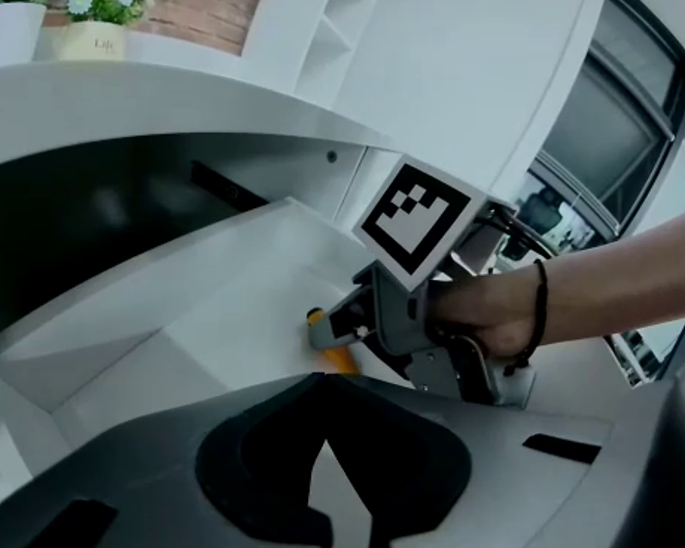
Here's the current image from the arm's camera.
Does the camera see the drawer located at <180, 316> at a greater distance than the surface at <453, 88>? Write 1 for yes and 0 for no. 0
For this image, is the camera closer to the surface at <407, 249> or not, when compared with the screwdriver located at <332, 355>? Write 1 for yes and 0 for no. 1
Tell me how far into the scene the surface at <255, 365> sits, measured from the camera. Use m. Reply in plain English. The surface at <255, 365> is at a depth of 0.191 metres.
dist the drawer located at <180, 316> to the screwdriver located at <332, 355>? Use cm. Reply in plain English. The straight-line distance between the drawer located at <180, 316> and the screwdriver located at <332, 355> is 15.4 centimetres.
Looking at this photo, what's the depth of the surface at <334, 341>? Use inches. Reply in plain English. The distance between the lens and the surface at <334, 341> is 7.7 inches.
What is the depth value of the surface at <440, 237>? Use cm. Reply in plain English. The distance between the lens and the surface at <440, 237> is 11.1 centimetres.
